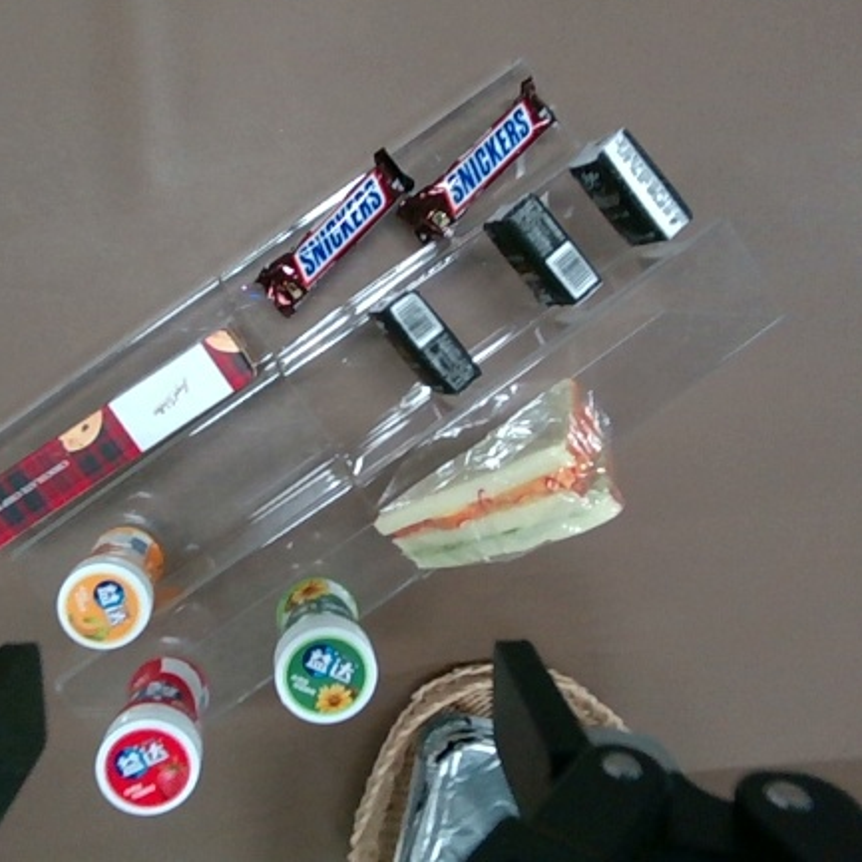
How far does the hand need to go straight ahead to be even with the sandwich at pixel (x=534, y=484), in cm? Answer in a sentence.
Measured along the approach axis, the fingertips are short of the sandwich at pixel (x=534, y=484) by 24 cm.
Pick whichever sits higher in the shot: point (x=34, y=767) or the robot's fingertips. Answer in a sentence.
The robot's fingertips are higher in the shot.
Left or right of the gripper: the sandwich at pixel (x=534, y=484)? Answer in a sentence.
To reach the sandwich at pixel (x=534, y=484), the hand has to go right.
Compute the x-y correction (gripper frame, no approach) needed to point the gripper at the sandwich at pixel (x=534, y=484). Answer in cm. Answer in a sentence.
The in-plane displacement from the gripper axis to the sandwich at pixel (x=534, y=484) amounts to 12 cm to the right and 3 cm down.
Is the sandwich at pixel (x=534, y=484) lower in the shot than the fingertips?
No.
